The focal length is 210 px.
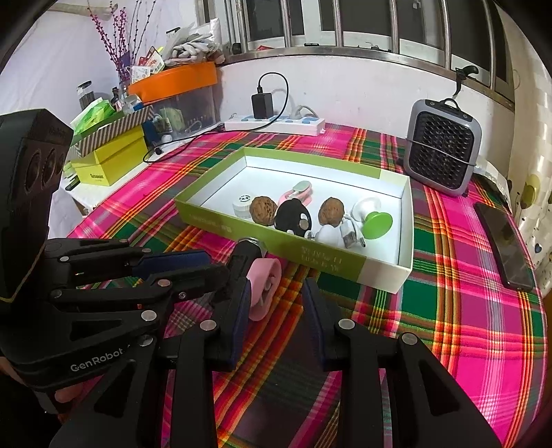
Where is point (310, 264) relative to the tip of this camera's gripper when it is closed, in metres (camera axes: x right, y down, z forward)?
(0.029, -0.008, 0.046)

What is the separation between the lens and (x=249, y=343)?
0.136m

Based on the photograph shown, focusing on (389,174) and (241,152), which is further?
(241,152)

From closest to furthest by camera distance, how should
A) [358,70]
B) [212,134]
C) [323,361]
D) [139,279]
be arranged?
[323,361]
[139,279]
[358,70]
[212,134]

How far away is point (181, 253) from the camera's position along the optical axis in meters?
0.135

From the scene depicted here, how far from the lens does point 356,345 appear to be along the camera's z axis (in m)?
0.063

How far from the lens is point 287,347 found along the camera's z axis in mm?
132

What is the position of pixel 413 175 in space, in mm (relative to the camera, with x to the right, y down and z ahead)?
(212, -86, 269)

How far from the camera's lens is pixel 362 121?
0.448m

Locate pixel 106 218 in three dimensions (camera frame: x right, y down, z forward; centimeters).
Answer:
(-28.0, -2.1, 27.0)

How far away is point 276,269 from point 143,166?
0.431 metres

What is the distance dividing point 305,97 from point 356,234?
0.458 m

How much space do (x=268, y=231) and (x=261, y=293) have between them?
5.0 cm

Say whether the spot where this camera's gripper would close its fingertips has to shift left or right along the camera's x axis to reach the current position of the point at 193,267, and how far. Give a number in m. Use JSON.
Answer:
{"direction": "left", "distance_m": 0.049}

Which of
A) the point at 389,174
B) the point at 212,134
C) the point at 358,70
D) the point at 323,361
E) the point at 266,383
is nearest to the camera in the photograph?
the point at 323,361

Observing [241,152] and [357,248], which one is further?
[241,152]

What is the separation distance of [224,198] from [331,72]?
1.396 ft

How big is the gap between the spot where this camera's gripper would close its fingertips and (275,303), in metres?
0.035

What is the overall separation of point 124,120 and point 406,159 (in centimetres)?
56.0

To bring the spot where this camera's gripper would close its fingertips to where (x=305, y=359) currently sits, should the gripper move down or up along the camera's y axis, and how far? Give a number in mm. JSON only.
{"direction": "down", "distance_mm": 51}

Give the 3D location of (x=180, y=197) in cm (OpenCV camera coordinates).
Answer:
(-10.6, -3.8, 22.0)

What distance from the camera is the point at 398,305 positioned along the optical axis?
0.466 feet

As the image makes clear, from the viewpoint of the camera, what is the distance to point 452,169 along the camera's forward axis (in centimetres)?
21.0

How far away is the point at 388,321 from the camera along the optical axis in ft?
0.441

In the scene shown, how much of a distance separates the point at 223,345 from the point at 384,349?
0.200ft

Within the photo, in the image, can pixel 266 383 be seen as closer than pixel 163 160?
Yes

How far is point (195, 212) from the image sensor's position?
0.677 ft
